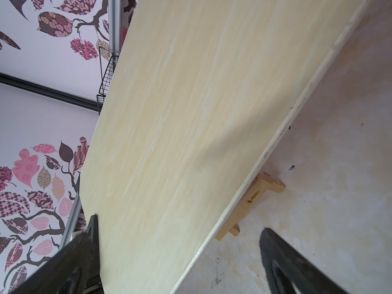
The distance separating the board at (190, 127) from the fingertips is 9 cm.
